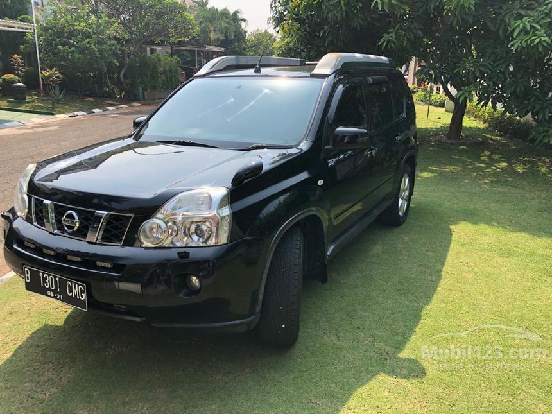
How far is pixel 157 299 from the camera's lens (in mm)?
2281

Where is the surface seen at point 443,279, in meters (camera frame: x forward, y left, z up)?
(3.92, -1.42, -0.61)

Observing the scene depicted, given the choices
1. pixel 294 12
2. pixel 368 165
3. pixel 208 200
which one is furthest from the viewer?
pixel 294 12

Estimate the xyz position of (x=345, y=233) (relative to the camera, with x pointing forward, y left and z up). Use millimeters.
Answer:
(3740, -563, -213)

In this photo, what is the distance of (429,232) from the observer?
511 centimetres

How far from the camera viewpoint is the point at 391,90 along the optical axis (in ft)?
16.1

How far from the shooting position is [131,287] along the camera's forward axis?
2.27m

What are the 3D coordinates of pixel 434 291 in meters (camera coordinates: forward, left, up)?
(3.71, -1.27, -0.67)

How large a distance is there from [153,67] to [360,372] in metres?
22.3

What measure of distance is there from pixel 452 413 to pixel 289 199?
56.6 inches

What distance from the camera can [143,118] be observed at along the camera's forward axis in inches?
162

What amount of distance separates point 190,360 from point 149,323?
0.55 meters

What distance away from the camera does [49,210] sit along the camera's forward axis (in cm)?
254

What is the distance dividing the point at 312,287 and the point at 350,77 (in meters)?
1.77

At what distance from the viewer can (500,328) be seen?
3.17 metres

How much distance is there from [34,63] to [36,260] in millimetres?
21715

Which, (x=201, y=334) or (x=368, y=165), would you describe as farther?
(x=368, y=165)

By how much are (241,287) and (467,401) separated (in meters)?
1.35

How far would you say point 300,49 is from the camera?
11188mm

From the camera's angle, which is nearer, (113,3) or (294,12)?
(294,12)

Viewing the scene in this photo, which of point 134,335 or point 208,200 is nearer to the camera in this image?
point 208,200

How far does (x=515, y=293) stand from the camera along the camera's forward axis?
3684 millimetres

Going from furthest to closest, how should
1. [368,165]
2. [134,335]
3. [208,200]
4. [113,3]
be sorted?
[113,3] > [368,165] > [134,335] > [208,200]
